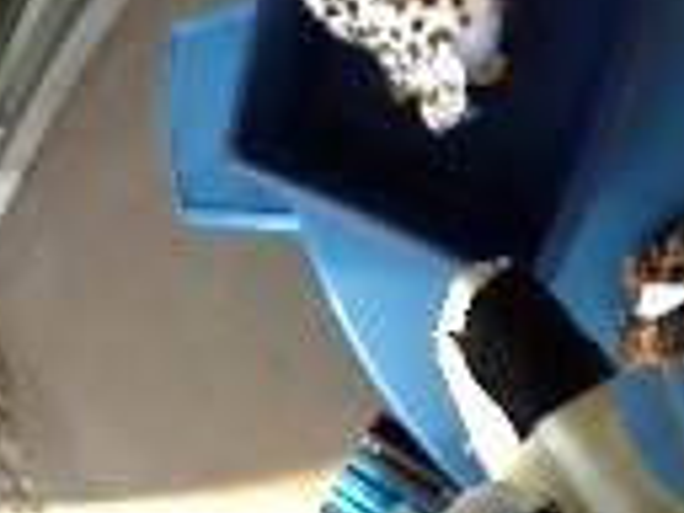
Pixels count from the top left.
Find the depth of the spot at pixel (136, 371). Roughly 1.86 m.
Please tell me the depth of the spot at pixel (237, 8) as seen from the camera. Roughly 0.70 m.
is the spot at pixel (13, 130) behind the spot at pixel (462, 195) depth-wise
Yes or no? Yes.
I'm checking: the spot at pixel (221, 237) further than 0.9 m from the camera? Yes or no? Yes.
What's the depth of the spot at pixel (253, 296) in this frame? Roughly 1.44 m.
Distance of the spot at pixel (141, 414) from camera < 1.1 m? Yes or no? No.
